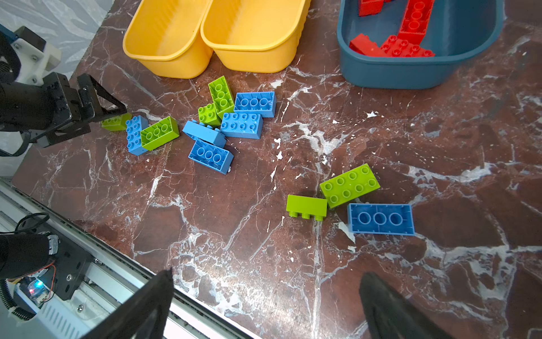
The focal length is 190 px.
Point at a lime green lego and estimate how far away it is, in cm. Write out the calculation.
Pixel: (354, 182)
Endpoints: (325, 196), (374, 175)
Span in pixels = √((374 - 325)² + (196 - 175)²) = 53 px
Physical span ≈ 6.4 cm
Depth = focal length · physical span / span in pixels = 190 · 6.4 / 53 = 22.9 cm
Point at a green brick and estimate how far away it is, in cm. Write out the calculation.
Pixel: (309, 206)
Endpoints: (286, 205), (326, 210)
Span in pixels = √((326 - 286)² + (210 - 205)²) = 40 px
Physical span ≈ 4.7 cm
Depth = focal length · physical span / span in pixels = 190 · 4.7 / 40 = 22.3 cm
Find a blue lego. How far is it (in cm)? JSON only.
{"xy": [371, 218], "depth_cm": 22.7}
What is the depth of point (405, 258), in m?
0.221
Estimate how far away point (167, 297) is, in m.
0.088
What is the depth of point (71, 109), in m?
0.269
